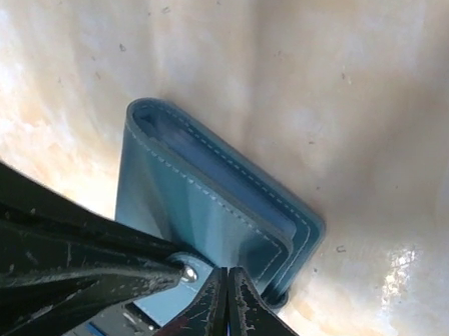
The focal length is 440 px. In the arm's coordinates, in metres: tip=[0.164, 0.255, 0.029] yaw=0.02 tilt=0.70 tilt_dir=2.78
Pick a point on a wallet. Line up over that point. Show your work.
Wallet: pixel (200, 198)
Going straight down, the gripper lands at: (263, 245)
Offset right in the picture ≈ -0.013 m
Offset up in the picture ≈ 0.025 m
Picture right, in the arm's axes = (cos(yaw), sin(yaw)) = (cos(0.02), sin(0.02)) = (1.000, 0.020)
Picture up, in the arm's axes = (-sin(yaw), cos(yaw)) = (-0.020, 1.000)
Move = offset right × picture right + offset up × picture up = -0.013 × (1.000, 0.020) + 0.025 × (-0.020, 1.000) = (-0.013, 0.025) m
New position = tip + move = (0.164, 0.255) + (-0.013, 0.025) = (0.151, 0.280) m
Distance to move = √((-0.013)² + 0.025²) = 0.028 m
Lined up before the move (within 0.02 m)? 0.028 ≥ 0.02, so no
